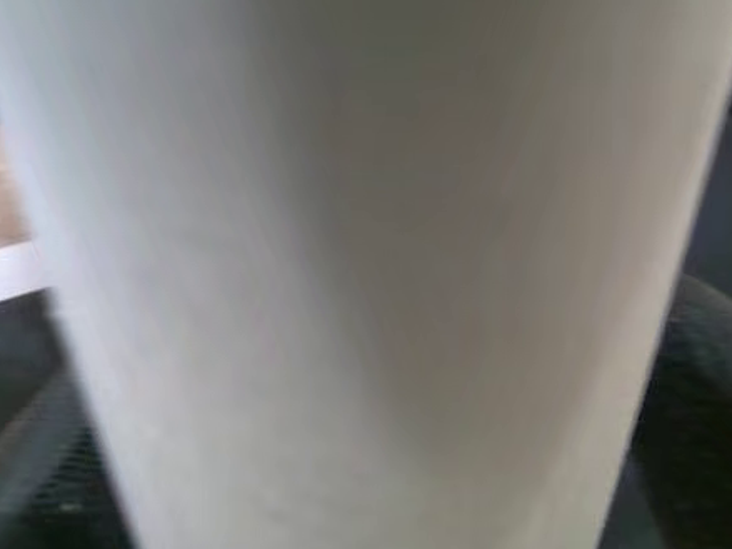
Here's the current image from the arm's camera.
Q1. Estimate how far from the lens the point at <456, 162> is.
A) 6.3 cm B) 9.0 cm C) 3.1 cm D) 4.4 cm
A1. D

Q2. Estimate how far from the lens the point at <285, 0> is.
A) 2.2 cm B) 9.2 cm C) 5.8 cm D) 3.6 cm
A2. D

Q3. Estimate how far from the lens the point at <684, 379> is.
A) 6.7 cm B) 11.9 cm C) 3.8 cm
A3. A

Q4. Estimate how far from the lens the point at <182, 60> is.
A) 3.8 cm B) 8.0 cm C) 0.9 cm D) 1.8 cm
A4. A

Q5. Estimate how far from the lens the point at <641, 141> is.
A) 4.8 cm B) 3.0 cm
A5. A

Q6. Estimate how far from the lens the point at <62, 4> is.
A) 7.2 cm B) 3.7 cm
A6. B

